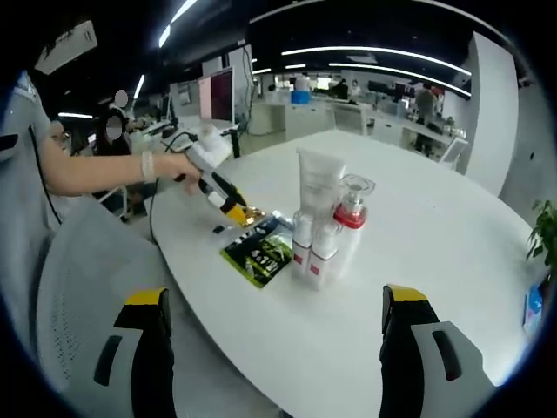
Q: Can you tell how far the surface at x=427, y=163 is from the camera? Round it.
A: 70 cm.
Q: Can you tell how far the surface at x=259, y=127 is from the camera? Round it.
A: 343 cm.
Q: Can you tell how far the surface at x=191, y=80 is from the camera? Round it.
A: 345 cm.
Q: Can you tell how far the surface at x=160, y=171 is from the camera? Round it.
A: 28 cm.
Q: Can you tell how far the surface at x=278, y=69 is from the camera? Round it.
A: 387 cm.
